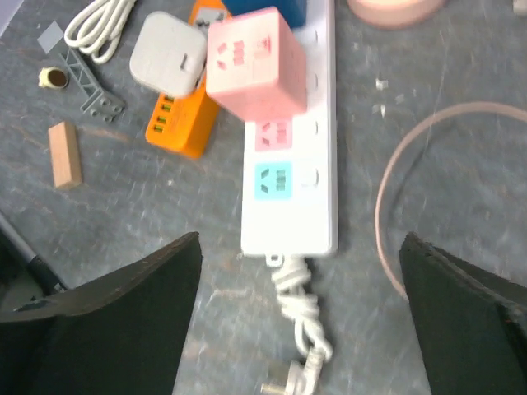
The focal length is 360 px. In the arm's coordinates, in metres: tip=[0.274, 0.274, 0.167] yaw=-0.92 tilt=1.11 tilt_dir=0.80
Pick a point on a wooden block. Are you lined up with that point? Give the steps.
Wooden block: pixel (62, 132)
Spot straight below the gripper: (356, 254)
Gap right in the image: about -0.329 m
Gap up in the image: about 0.141 m
Image right, in the arm's axes = (cos(yaw), sin(yaw)) = (cos(-0.92), sin(-0.92)) = (0.606, -0.796)
Image up, in the arm's axes = (-sin(yaw), cos(yaw)) = (0.796, 0.606)
Move = gap right * image right + gap up * image up = -0.329 * (0.606, -0.796) + 0.141 * (0.796, 0.606) = (-0.087, 0.347) m
Goal = tip + move = (0.274, 0.274) + (-0.087, 0.347) = (0.187, 0.621) m
Distance to move = sqrt((-0.087)^2 + 0.347^2) = 0.358 m
Lined up (within 0.02 m)? 0.358 >= 0.02, so no
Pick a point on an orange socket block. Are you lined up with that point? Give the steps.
Orange socket block: pixel (181, 123)
Spot straight below the gripper: (356, 254)
Gap right in the image: about -0.156 m
Gap up in the image: about 0.122 m
Image right, in the arm's axes = (cos(yaw), sin(yaw)) = (cos(-0.92), sin(-0.92)) = (0.606, -0.796)
Image up, in the arm's axes = (-sin(yaw), cos(yaw)) = (0.796, 0.606)
Move = gap right * image right + gap up * image up = -0.156 * (0.606, -0.796) + 0.122 * (0.796, 0.606) = (0.003, 0.198) m
Goal = tip + move = (0.274, 0.274) + (0.003, 0.198) = (0.277, 0.472) m
Distance to move = sqrt(0.003^2 + 0.198^2) = 0.198 m
Lined up (within 0.02 m)? 0.198 >= 0.02, so no
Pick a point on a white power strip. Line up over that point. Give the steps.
White power strip: pixel (290, 162)
Spot straight below the gripper: (356, 254)
Gap right in the image: about -0.048 m
Gap up in the image: about 0.076 m
Image right, in the arm's axes = (cos(yaw), sin(yaw)) = (cos(-0.92), sin(-0.92)) = (0.606, -0.796)
Image up, in the arm's axes = (-sin(yaw), cos(yaw)) = (0.796, 0.606)
Move = gap right * image right + gap up * image up = -0.048 * (0.606, -0.796) + 0.076 * (0.796, 0.606) = (0.031, 0.084) m
Goal = tip + move = (0.274, 0.274) + (0.031, 0.084) = (0.305, 0.358) m
Distance to move = sqrt(0.031^2 + 0.084^2) = 0.090 m
Lined up before the move (within 0.02 m)? 0.090 >= 0.02, so no
